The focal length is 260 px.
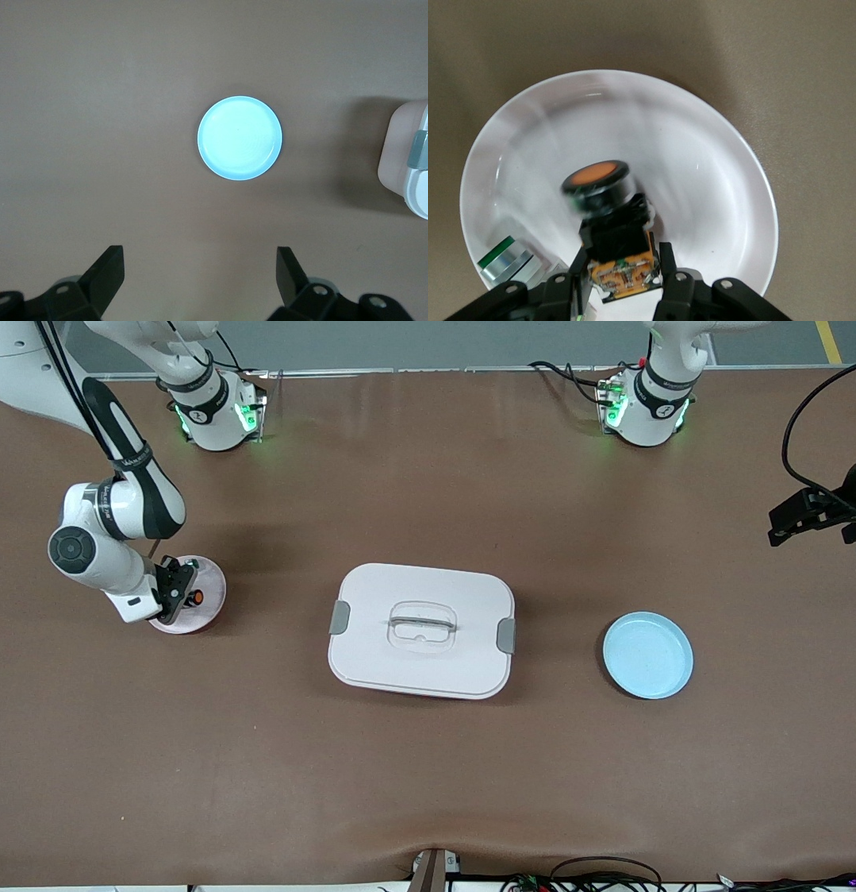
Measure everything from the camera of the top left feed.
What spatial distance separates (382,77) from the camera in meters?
0.557

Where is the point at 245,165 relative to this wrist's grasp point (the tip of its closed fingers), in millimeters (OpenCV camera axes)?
(77, -58, 431)

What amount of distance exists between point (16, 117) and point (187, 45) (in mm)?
436

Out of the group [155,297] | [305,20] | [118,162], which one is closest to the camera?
[305,20]

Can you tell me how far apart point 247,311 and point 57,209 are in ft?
1.792

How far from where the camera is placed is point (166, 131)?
597 mm

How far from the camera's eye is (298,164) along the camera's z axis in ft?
1.957

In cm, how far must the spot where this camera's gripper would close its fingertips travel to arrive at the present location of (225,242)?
49.1

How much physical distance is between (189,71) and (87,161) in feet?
1.050

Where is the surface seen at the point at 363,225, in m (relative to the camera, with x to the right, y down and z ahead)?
(0.352, 0.149, 0.614)

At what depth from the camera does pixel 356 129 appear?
1.895 feet

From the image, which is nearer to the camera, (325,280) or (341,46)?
(341,46)

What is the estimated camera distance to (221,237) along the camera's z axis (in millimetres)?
635

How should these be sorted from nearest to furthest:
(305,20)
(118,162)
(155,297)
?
1. (305,20)
2. (118,162)
3. (155,297)

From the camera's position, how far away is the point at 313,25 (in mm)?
545

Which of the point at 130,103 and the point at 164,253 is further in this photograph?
the point at 164,253

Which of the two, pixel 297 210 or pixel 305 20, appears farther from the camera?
pixel 297 210

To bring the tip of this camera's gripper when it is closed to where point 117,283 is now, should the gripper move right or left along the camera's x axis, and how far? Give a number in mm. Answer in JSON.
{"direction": "left", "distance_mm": 44}

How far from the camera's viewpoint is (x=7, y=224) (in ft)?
2.140

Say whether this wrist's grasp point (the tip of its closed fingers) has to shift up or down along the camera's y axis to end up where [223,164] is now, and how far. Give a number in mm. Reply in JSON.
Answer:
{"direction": "up", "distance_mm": 59}

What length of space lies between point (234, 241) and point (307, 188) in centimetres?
21.8

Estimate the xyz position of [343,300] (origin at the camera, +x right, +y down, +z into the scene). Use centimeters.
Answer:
(5.3, 5.7, 10.6)

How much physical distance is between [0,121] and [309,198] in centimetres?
75.3

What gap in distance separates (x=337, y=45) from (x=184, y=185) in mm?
458

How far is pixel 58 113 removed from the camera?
23.63 inches

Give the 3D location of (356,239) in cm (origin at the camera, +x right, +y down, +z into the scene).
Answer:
(34.0, 18.4, 62.1)

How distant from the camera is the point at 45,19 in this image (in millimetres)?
566
